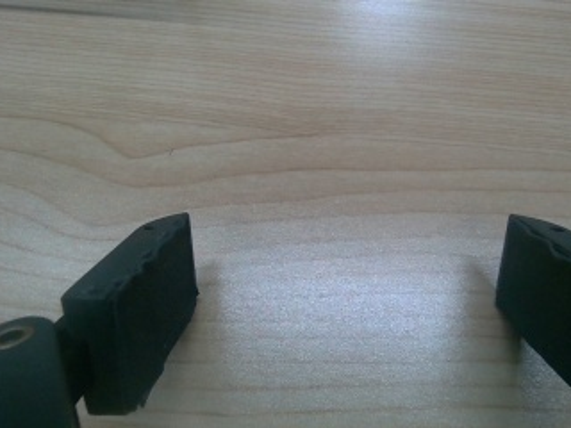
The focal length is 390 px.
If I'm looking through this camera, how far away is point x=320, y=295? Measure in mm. 104 millimeters
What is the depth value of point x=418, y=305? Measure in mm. 101 millimeters
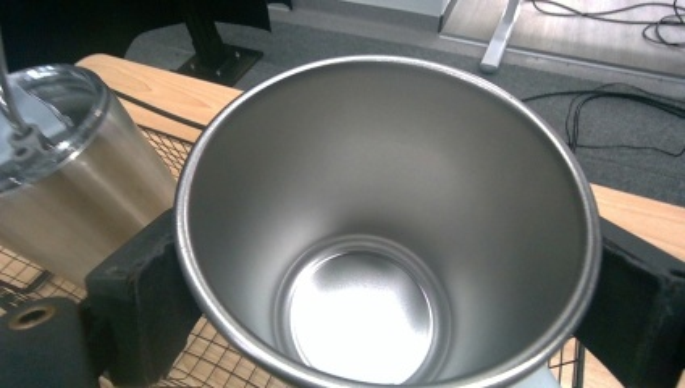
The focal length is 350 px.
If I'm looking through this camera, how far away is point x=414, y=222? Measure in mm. 112 millimeters
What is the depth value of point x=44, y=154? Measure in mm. 148 millimeters
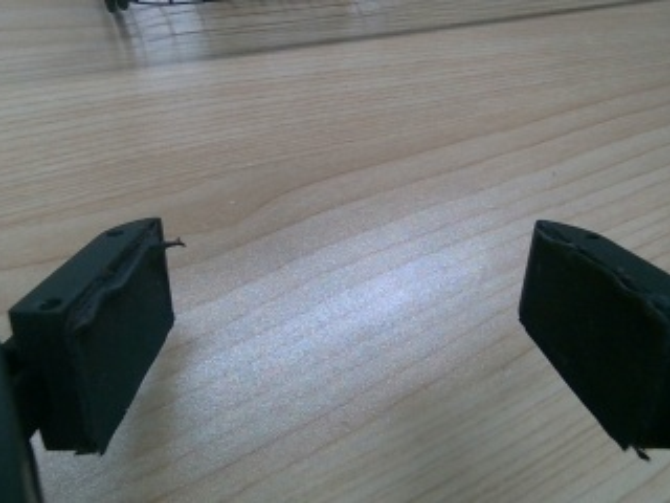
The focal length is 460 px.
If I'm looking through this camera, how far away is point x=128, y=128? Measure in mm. 145 millimeters
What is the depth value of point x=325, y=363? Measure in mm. 119 millimeters
